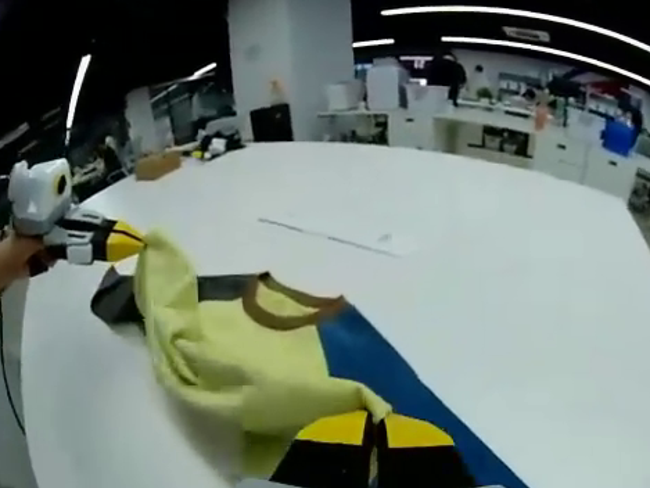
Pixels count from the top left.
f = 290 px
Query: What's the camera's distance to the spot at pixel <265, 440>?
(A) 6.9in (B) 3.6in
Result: A
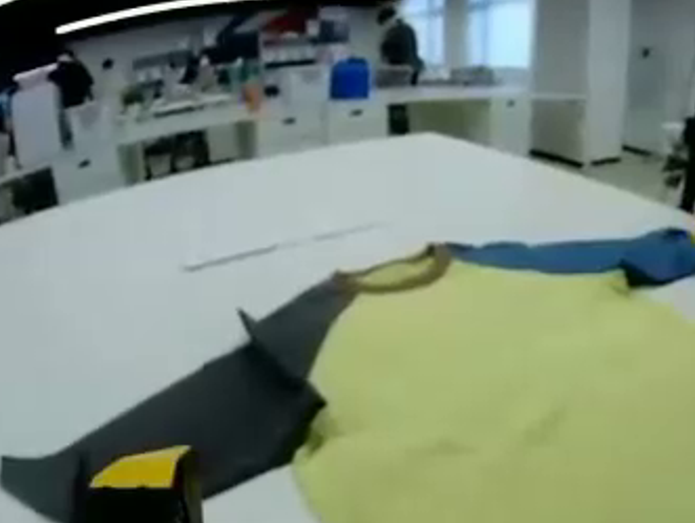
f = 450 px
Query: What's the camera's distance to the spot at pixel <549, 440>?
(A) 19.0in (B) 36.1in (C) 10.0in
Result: C
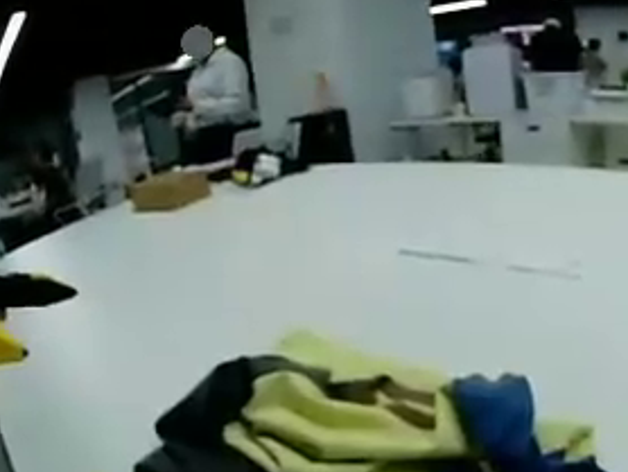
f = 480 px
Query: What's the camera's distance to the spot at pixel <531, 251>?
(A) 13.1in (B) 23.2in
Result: B
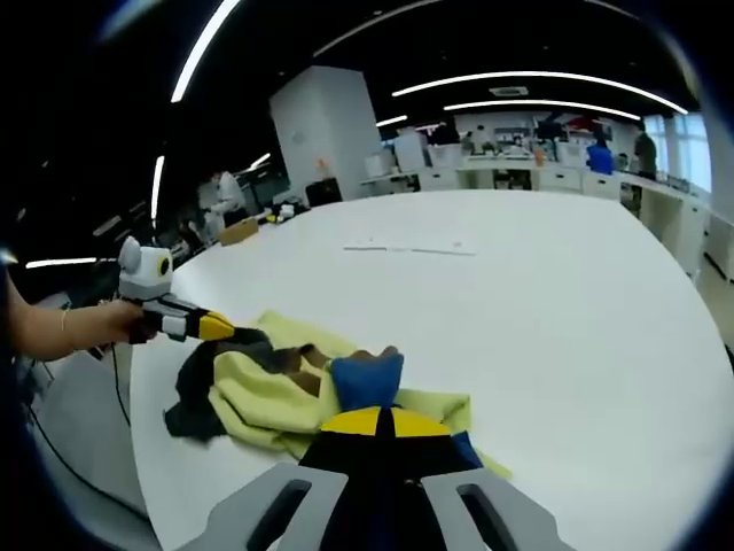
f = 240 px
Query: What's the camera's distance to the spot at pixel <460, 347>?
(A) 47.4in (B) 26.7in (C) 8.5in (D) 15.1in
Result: C
